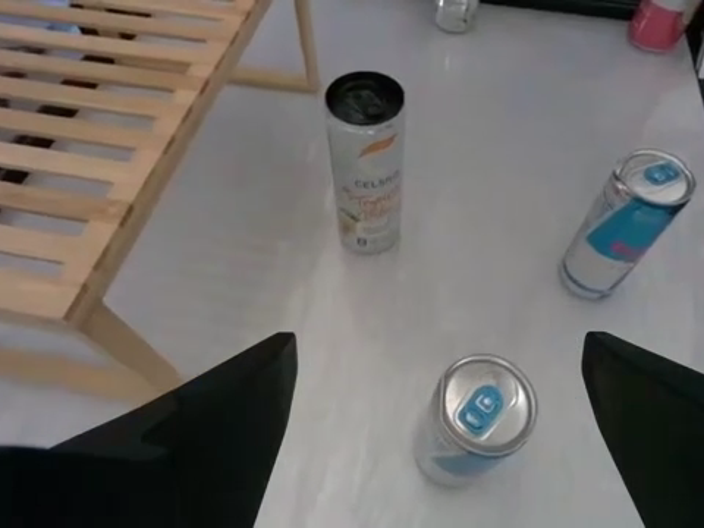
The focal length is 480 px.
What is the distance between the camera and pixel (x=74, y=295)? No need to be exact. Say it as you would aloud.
two hundred thirty-five millimetres
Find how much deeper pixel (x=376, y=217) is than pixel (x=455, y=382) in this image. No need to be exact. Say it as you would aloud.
one hundred fifty millimetres
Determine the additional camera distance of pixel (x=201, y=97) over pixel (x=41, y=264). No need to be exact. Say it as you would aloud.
sixty-two millimetres
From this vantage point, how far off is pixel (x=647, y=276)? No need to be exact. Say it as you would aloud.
four hundred fourteen millimetres
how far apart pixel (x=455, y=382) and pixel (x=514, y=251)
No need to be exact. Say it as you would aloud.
two hundred thirty-one millimetres
